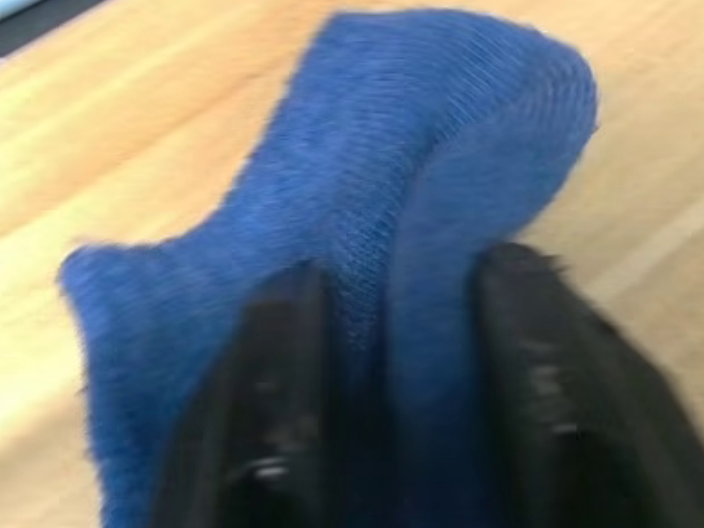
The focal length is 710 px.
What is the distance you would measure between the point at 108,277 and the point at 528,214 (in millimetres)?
66

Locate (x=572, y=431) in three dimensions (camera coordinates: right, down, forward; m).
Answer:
(0.021, 0.016, 0.067)

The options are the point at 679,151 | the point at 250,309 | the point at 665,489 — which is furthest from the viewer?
the point at 679,151

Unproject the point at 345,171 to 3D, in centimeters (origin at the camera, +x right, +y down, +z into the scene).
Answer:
(-0.1, -1.4, 11.0)

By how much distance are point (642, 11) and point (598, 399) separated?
0.122 meters

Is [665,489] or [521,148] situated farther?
[521,148]

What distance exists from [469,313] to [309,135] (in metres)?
0.044

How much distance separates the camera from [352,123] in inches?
4.49

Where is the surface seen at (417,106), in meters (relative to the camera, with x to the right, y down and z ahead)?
(0.010, -0.025, 0.112)

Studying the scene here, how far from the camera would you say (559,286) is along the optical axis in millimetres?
87

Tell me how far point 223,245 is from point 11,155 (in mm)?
79

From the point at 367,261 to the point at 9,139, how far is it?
107 millimetres

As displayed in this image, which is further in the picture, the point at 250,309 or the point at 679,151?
the point at 679,151

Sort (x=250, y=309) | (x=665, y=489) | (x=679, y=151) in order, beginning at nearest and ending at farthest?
1. (x=665, y=489)
2. (x=250, y=309)
3. (x=679, y=151)

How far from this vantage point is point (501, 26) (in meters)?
0.118

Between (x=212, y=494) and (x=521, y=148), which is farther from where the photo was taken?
(x=521, y=148)

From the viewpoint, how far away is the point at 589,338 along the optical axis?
3.02 inches

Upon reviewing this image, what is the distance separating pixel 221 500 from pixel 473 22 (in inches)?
3.49

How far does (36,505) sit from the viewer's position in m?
0.122

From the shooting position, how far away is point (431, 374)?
0.297 feet

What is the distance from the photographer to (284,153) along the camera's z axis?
119 millimetres

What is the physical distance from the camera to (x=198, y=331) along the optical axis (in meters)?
0.105

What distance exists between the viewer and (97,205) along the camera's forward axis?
0.154 metres
